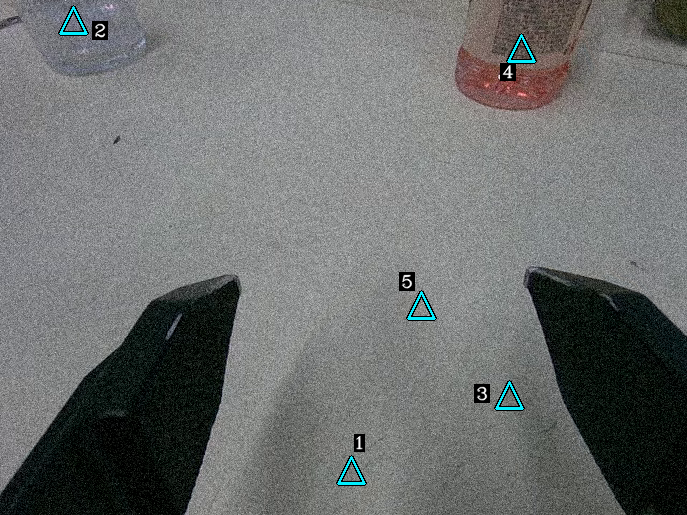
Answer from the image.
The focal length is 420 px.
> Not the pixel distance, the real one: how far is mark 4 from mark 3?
6.9 inches.
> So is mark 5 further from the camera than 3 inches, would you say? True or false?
True.
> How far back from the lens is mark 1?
4.8 inches.
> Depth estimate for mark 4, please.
8.4 inches.
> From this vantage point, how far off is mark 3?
5.2 inches.
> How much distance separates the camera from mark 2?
10.1 inches.
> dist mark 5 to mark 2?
10.7 inches.
